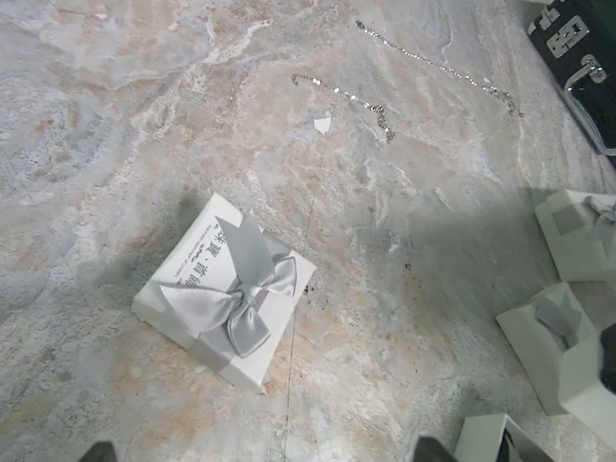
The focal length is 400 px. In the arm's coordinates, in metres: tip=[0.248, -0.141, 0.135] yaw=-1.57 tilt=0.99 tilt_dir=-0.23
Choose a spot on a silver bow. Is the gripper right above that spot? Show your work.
Silver bow: pixel (225, 289)
Spot straight below the gripper: (183, 451)
Error right in the picture ~ 0.010 m
Error up in the picture ~ 0.070 m
Picture right, in the arm's axes = (cos(yaw), sin(yaw)) = (cos(-1.57), sin(-1.57)) = (0.001, -1.000)
Picture up, in the arm's axes = (-sin(yaw), cos(yaw)) = (1.000, 0.001)
Move = error right * picture right + error up * picture up = 0.010 * (0.001, -1.000) + 0.070 * (1.000, 0.001) = (0.070, -0.010) m
New position = tip + move = (0.248, -0.141) + (0.070, -0.010) = (0.318, -0.151) m
Distance to move = sqrt(0.070**2 + (-0.010)**2) = 0.071 m
Lined up (within 0.02 m)? 0.071 >= 0.02, so no
